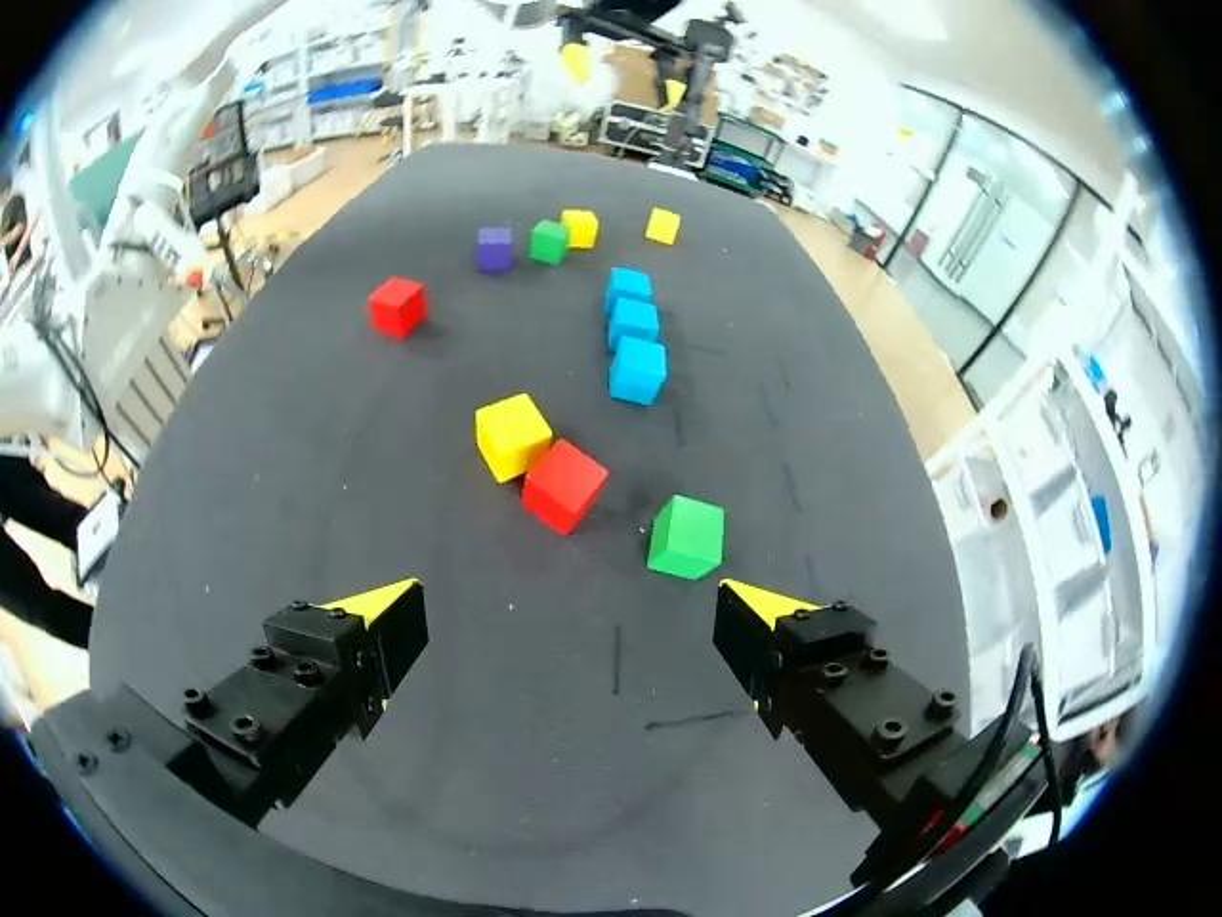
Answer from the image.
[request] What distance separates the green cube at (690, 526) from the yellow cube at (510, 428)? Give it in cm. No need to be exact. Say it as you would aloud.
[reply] Ten centimetres.
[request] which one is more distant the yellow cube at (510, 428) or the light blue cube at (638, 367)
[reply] The light blue cube.
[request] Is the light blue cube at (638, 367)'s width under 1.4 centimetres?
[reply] No.
